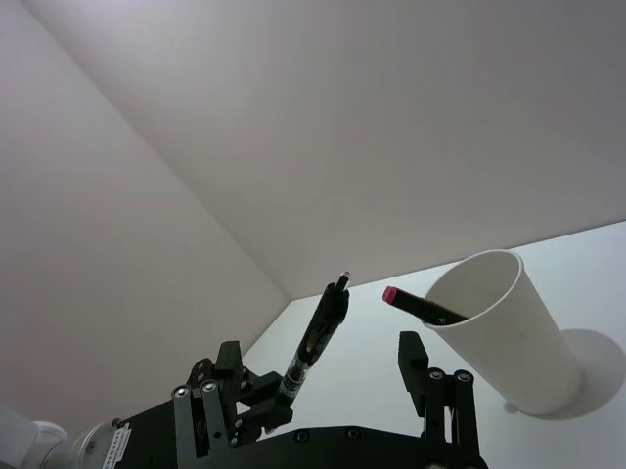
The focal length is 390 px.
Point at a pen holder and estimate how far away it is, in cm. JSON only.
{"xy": [510, 339], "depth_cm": 27.5}
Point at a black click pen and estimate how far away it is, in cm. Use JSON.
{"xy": [329, 315], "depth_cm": 19.4}
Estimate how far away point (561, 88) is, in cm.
36.8
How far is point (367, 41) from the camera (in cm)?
45.5
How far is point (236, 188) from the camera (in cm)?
84.0
